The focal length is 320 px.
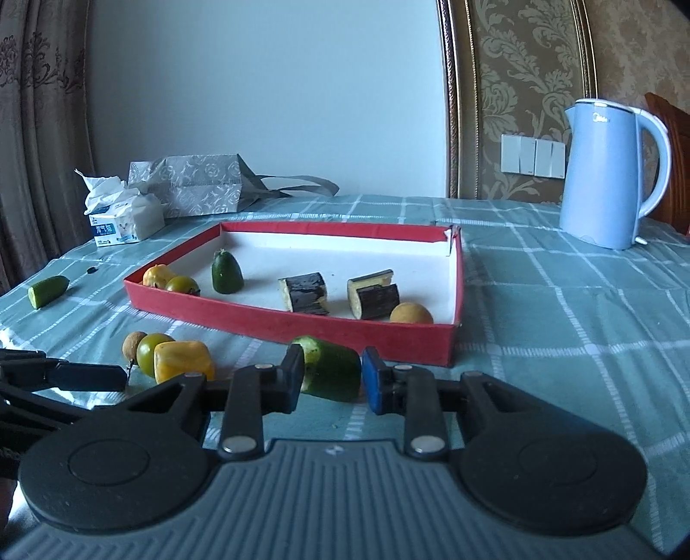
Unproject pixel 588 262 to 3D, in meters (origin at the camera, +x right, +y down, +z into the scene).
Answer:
(0.338, -0.015, 0.325)

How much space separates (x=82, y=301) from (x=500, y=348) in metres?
0.458

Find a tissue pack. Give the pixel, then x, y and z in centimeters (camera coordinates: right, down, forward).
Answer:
[125,217], at (-37.1, -10.2, 48.5)

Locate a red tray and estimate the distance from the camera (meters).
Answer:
(276, 324), 0.226 meters

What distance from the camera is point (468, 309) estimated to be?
0.857ft

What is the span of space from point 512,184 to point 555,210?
14.5 cm

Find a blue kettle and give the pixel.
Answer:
(608, 172)

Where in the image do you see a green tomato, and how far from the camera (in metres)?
[148,353], 0.193 metres

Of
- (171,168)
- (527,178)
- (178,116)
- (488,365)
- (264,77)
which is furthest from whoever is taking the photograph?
(178,116)

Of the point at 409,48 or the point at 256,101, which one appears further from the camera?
the point at 256,101

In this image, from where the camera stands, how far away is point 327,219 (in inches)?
20.39

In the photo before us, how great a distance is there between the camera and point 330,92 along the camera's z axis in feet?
2.362

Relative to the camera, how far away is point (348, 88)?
0.706 m

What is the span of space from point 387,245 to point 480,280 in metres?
0.115

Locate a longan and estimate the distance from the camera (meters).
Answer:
(410,313), 0.218 meters

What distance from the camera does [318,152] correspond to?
79.4cm

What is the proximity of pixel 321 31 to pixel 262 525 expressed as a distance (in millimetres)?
900

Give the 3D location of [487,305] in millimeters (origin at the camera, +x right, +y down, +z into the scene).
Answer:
(140, 28, 265)

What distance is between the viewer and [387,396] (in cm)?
9.3

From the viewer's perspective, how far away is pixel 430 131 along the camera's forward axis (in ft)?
2.307

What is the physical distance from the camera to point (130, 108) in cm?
85.4

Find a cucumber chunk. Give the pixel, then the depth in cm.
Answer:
[331, 367], 13.9 cm

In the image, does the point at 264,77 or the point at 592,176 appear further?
the point at 264,77
